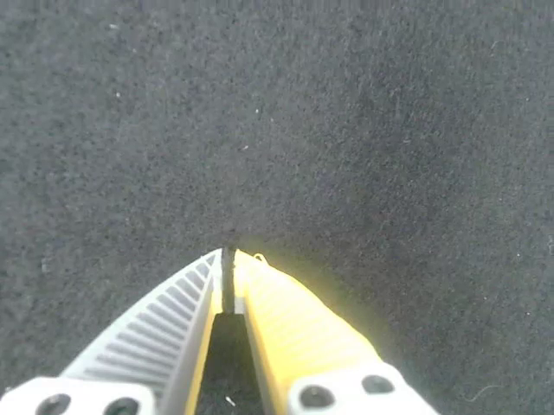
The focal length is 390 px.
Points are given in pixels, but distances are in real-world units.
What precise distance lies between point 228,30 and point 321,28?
3.7cm

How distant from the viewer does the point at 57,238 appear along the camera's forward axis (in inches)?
4.62

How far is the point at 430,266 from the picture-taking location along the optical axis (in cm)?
17.1

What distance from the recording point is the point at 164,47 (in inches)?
5.09

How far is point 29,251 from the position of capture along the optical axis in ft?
0.377

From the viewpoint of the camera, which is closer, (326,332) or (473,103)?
(326,332)

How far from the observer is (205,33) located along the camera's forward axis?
0.134m

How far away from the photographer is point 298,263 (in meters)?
0.150

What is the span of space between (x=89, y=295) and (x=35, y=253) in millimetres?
20

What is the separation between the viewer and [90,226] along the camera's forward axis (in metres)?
0.121

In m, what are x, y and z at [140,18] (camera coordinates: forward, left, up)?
(0.126, 0.040, 0.059)

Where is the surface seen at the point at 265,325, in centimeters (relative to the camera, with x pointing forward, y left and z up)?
(9.4, 0.0, -2.9)

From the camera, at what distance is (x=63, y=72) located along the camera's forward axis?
0.118 meters

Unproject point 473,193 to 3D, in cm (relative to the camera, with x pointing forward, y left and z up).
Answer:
(17.7, -9.3, 0.4)

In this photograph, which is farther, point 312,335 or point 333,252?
point 333,252

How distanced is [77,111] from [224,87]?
48mm

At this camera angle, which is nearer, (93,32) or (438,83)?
(93,32)

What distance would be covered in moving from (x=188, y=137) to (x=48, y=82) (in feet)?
0.142

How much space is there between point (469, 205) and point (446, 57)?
0.065m

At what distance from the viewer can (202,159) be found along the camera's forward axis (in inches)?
5.32

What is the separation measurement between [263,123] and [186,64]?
3.3cm
